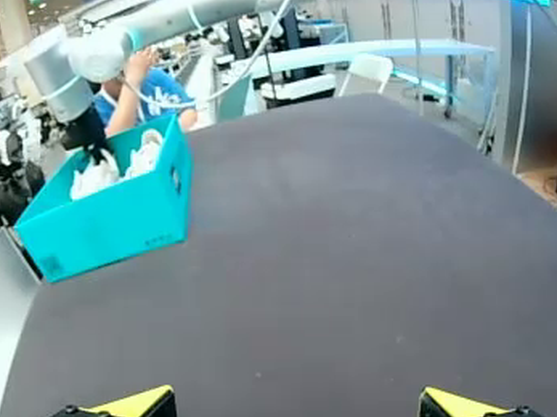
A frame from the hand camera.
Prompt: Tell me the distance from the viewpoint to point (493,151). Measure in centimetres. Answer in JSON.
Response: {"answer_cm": 200.1}

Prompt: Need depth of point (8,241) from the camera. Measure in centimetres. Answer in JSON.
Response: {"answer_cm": 102.7}

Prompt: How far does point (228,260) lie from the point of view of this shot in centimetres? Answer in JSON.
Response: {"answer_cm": 49.7}

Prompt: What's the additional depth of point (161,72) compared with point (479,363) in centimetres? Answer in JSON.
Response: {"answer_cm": 110.7}

